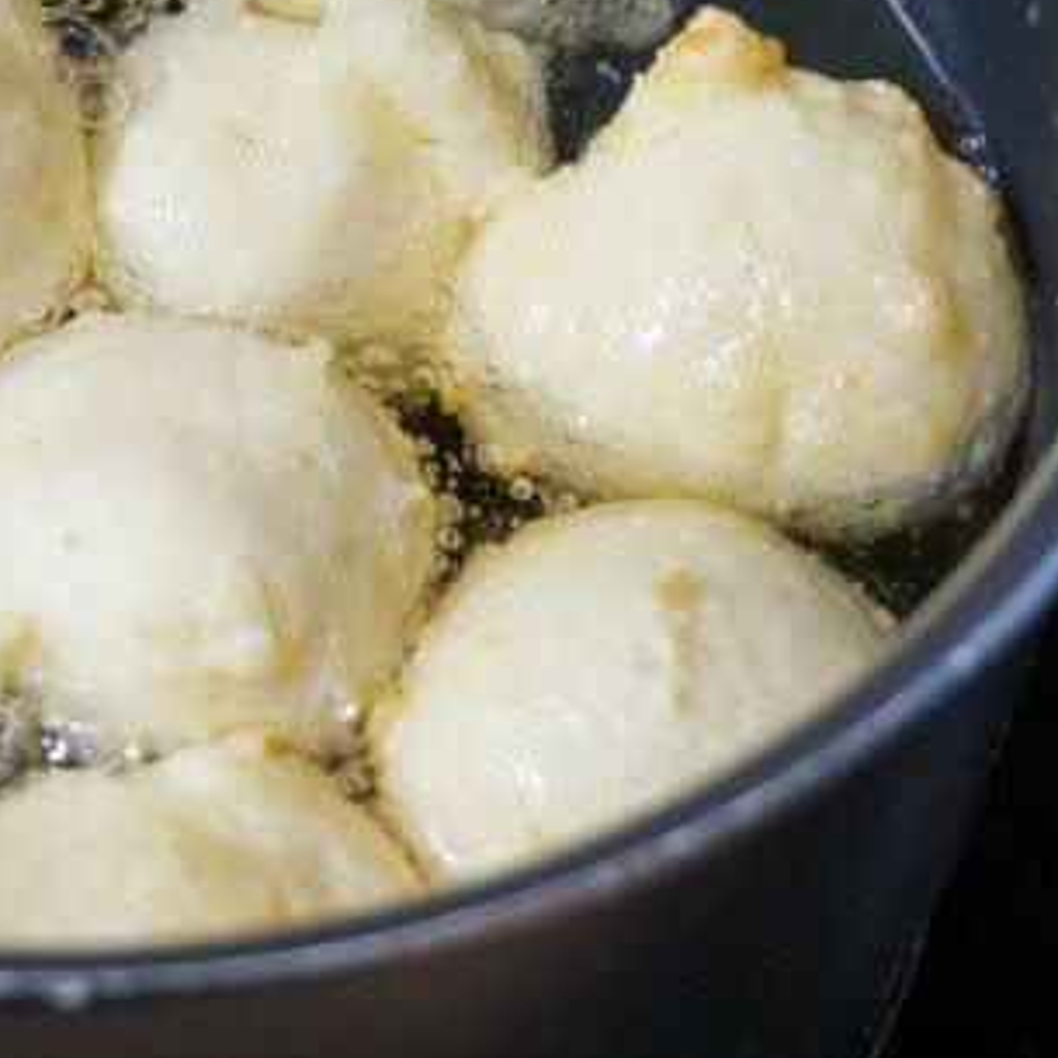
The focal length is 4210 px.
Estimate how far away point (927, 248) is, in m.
0.39
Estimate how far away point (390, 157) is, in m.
0.40
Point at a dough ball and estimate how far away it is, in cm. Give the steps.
Position in the image: (751, 303)
Edge pixels: (459, 282), (1021, 317)
Span in the image = √((1021 − 459)² + (317 − 282)²) = 563 px
Actual span ≈ 5.2 cm
Depth = focal length × actual span ÷ span in the image = 4210 × 5.2 ÷ 563 = 38.9 cm
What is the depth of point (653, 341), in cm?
38.7
